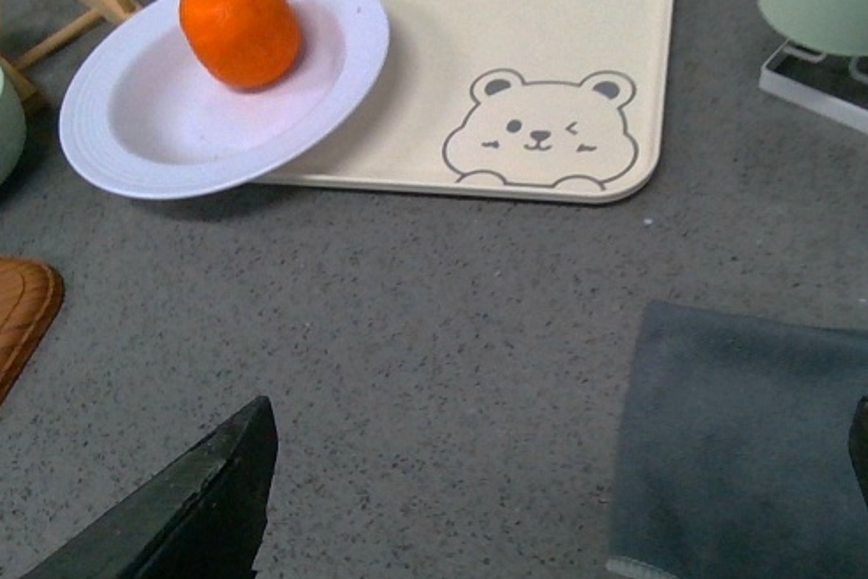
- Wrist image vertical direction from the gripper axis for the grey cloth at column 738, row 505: down
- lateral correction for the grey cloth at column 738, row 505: right
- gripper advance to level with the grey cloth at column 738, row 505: 11.8 cm
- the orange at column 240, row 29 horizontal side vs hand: left
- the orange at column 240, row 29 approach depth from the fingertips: 38.0 cm
